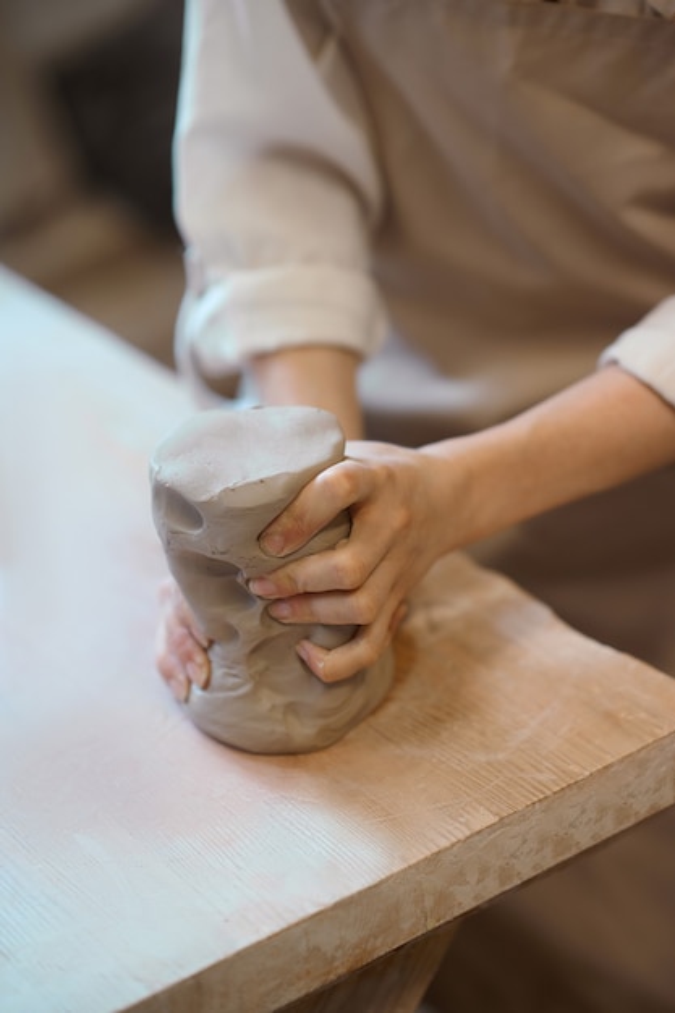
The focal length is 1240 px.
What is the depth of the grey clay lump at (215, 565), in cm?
72.3
